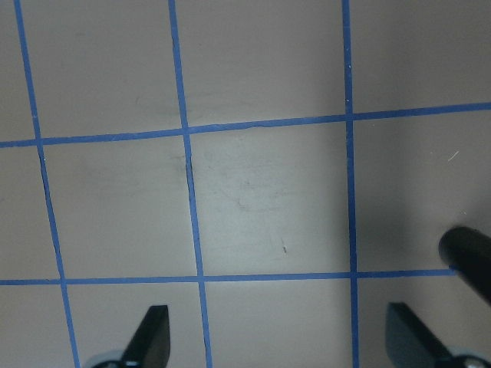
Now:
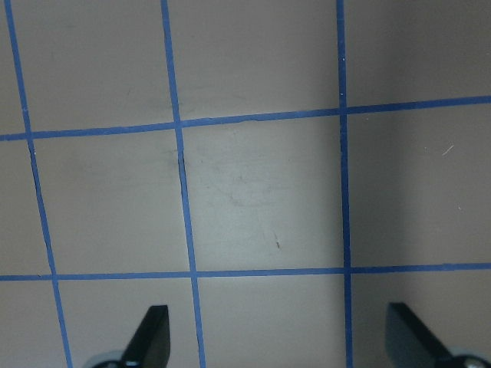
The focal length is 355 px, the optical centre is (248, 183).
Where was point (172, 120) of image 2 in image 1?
[180, 127]
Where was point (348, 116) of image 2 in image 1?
[354, 122]
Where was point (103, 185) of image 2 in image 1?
[112, 190]
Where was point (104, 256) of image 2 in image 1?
[113, 261]
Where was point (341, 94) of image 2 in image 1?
[347, 101]
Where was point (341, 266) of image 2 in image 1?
[348, 271]
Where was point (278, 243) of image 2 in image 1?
[284, 248]
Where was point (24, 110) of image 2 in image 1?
[34, 116]
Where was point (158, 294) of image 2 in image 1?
[166, 298]
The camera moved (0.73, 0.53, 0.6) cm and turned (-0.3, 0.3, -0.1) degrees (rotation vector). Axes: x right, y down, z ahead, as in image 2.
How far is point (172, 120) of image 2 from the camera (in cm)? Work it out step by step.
Same point in image 1: (180, 127)
Lens distortion: small
With the camera's turn undone = (180, 127) rotated by (0.3, -0.3, 0.1) degrees = (178, 125)
Disparity in x = 178 - 172 = 6 px, too small to triangulate
Estimated depth ≈ 52.7 cm
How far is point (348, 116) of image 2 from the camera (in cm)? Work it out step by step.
Same point in image 1: (354, 122)
Lens distortion: small
With the camera's turn undone = (354, 122) rotated by (0.3, -0.3, 0.1) degrees = (352, 120)
Disparity in x = 352 - 348 = 4 px, too small to triangulate
Estimated depth ≈ 50.0 cm
